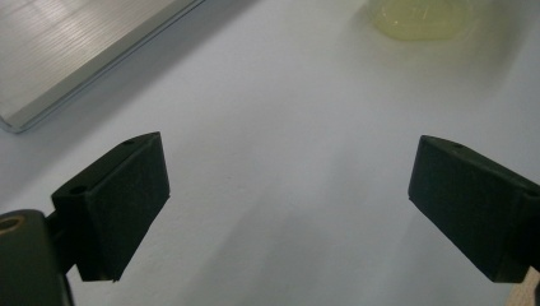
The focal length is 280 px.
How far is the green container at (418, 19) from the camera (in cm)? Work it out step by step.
Actual size ≈ 6.7 cm
Opposite edges: (372, 20), (468, 20)
Size in pixels = 468 − 372 = 96 px
Depth = focal length × actual size / size in pixels = 280 × 6.7 / 96 = 19.5 cm
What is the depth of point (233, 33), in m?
0.22
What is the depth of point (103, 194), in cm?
6.7
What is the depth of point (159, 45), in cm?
21.7
